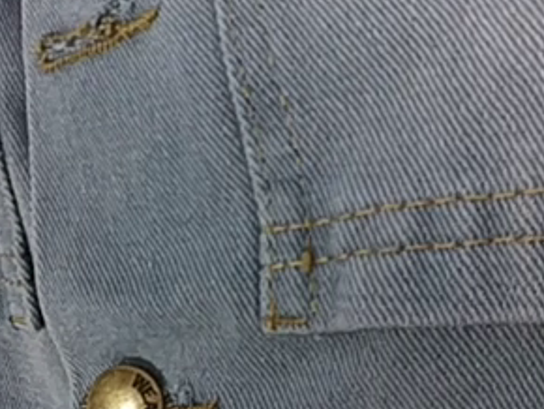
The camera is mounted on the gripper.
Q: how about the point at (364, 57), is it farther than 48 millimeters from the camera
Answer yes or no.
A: yes
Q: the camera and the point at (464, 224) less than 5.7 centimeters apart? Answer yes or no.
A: no
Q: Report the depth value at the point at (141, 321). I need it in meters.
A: 0.114 meters.
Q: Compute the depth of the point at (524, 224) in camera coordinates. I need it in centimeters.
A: Its depth is about 7.9 centimeters.
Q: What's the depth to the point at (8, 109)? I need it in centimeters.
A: About 13.2 centimeters from the camera.
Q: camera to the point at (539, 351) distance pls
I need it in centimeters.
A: Around 8.0 centimeters.
